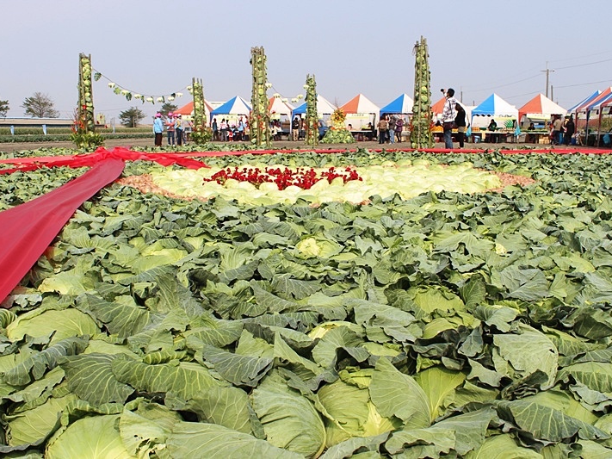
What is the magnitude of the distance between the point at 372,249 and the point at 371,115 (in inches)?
1700

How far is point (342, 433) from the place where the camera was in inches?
82.6

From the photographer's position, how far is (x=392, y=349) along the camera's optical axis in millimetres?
2525

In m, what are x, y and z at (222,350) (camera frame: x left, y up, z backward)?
(0.35, -0.50, -2.40)

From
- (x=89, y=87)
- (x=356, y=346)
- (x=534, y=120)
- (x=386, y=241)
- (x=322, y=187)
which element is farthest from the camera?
(x=534, y=120)

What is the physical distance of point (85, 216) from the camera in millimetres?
5153

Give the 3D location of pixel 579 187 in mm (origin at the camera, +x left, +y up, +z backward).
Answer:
(-3604, 556, -7720)

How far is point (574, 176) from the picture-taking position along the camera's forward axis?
30.4 ft

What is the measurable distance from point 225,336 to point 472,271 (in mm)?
1708

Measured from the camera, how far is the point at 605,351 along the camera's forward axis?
2556 mm

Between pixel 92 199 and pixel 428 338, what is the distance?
17.0 ft

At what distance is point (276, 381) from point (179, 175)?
748 cm

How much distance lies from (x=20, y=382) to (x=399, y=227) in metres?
3.26

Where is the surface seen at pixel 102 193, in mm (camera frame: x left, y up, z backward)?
(2530, 448, -7184)

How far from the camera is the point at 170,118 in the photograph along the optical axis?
2911 centimetres

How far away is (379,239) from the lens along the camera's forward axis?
14.5ft

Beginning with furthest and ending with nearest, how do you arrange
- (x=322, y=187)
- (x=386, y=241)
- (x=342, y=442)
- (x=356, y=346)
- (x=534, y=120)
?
(x=534, y=120)
(x=322, y=187)
(x=386, y=241)
(x=356, y=346)
(x=342, y=442)

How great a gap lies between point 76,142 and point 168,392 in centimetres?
2073

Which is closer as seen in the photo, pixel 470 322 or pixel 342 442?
pixel 342 442

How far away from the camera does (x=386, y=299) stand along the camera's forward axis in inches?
124

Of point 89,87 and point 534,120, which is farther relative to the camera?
point 534,120

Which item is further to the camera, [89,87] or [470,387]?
[89,87]

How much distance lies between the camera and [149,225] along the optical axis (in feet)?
16.1
